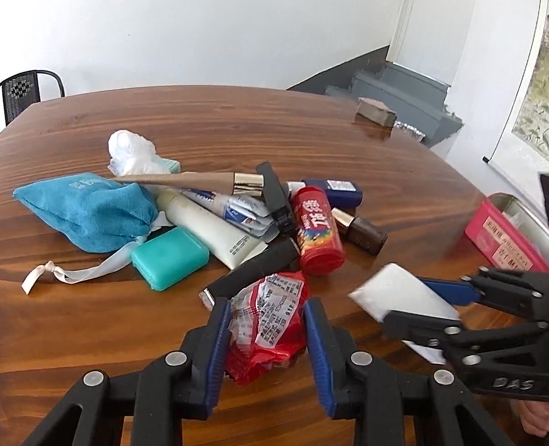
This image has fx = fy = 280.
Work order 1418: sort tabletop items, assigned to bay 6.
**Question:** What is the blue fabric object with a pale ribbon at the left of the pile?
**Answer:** A drawstring pouch

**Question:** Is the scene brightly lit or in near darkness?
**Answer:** Brightly lit

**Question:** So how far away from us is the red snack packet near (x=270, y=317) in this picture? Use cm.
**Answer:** Approx. 10.6 cm

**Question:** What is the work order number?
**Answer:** 1418

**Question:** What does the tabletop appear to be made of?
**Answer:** Wood

